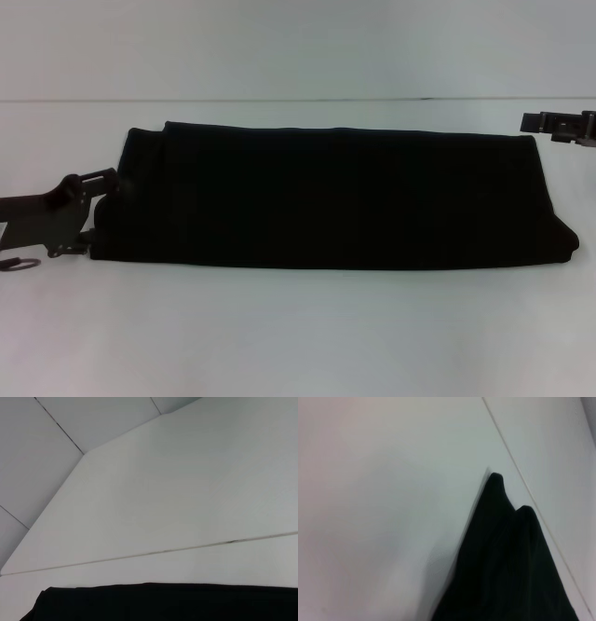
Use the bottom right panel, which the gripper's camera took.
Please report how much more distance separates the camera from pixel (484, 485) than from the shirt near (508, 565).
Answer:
1.7 in.
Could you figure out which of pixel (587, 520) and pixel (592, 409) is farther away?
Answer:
Pixel (592, 409).
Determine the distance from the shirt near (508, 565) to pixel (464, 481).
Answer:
3.2 in.
